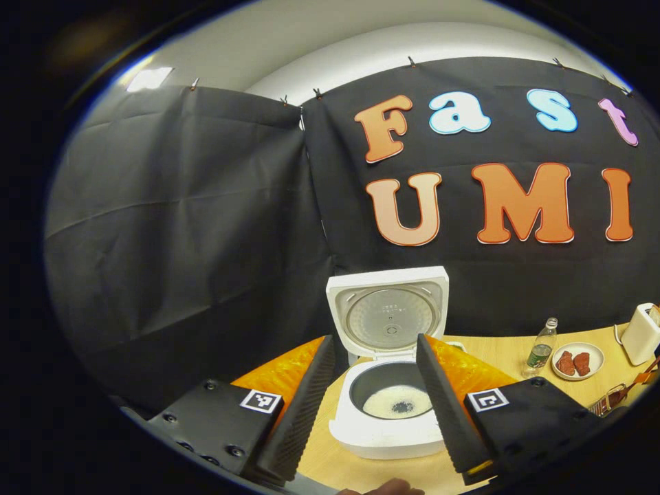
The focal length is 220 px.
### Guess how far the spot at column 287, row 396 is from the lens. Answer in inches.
2.9 inches

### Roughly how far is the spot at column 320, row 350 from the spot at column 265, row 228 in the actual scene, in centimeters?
79.6 centimeters

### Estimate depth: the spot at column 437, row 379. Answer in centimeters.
8.0 centimeters

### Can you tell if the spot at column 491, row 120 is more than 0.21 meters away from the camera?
yes

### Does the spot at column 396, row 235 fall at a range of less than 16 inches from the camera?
no

